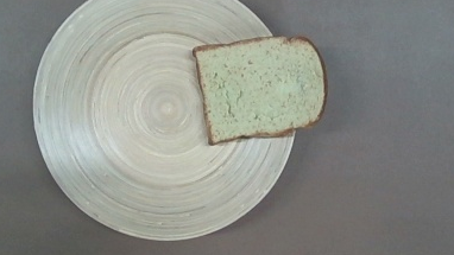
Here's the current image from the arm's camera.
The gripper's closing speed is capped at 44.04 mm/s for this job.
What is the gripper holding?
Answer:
Nothing visible; no gripper in view.
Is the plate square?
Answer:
No, it's round.
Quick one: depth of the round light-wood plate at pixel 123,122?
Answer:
I'd say 55.9cm.
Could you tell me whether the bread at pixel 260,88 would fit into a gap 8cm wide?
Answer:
no
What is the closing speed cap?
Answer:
The closing speed is capped at 44.04 mm/s.
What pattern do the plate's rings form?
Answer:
Concentric
